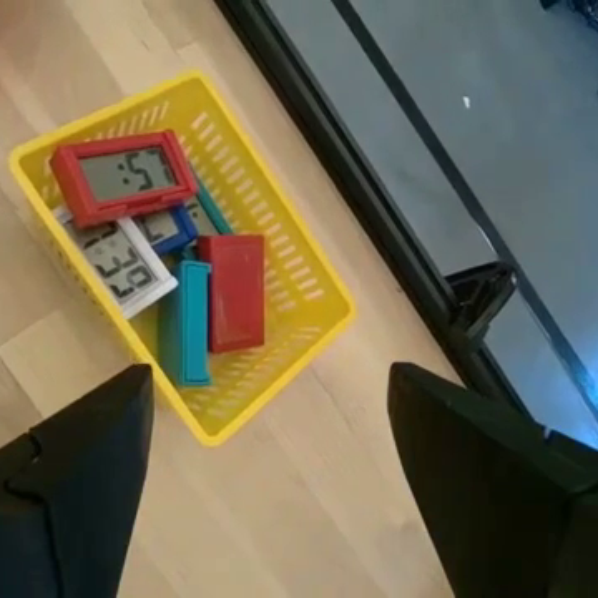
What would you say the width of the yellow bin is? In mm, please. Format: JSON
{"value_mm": 152}
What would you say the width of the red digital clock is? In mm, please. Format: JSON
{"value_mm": 36}
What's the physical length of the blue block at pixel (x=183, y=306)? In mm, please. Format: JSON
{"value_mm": 61}
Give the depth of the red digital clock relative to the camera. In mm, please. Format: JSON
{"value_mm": 250}
